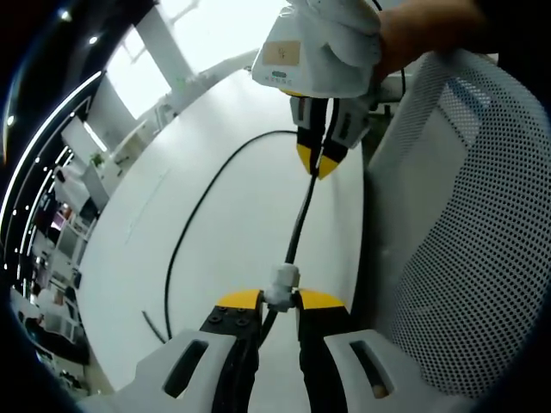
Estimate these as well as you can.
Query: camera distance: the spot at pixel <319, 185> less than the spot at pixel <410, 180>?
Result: Nope.
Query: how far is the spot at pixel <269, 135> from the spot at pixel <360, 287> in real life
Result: distance from the spot at pixel <360, 287> to the spot at pixel <269, 135> is roughly 15.3 inches
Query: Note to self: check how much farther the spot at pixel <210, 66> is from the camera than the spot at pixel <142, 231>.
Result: The extra depth of the spot at pixel <210, 66> over the spot at pixel <142, 231> is 56.5 inches.
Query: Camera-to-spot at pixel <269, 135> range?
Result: In camera coordinates, the spot at pixel <269, 135> has a depth of 16.9 inches.
